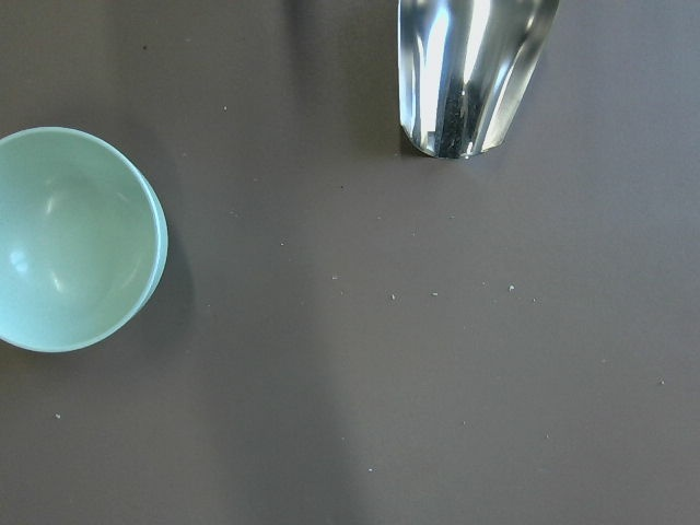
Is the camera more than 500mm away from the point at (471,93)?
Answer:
Nope
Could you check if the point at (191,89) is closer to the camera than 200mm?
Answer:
Nope
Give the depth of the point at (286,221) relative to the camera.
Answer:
353mm
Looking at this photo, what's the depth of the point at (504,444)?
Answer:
353mm
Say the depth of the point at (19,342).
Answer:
316mm
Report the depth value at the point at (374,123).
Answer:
348mm
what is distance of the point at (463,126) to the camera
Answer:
331mm
